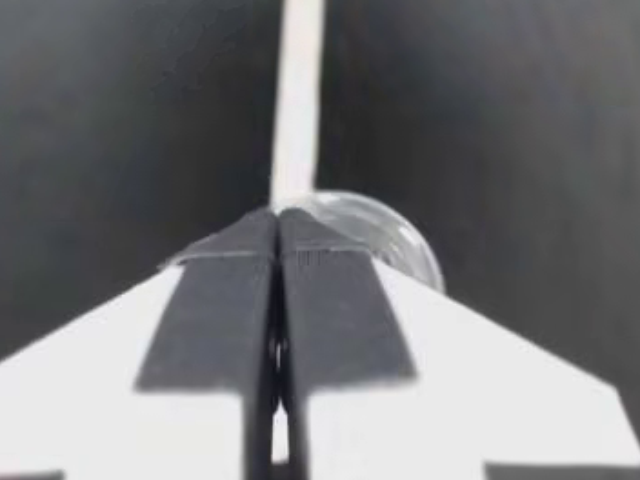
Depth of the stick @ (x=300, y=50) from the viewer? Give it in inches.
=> Its depth is about 11.3 inches.
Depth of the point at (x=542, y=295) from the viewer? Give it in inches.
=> Its depth is about 10.4 inches.
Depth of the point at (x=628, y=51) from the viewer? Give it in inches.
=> Its depth is about 11.5 inches.
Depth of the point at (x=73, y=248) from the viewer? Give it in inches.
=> Its depth is about 10.2 inches.
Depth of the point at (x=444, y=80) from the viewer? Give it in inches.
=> Its depth is about 11.2 inches.
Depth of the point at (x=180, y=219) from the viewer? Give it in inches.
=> Its depth is about 10.4 inches.
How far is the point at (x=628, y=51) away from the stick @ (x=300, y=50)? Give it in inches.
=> I'd say 3.3 inches.
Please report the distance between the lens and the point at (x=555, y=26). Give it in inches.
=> Estimated at 11.6 inches.
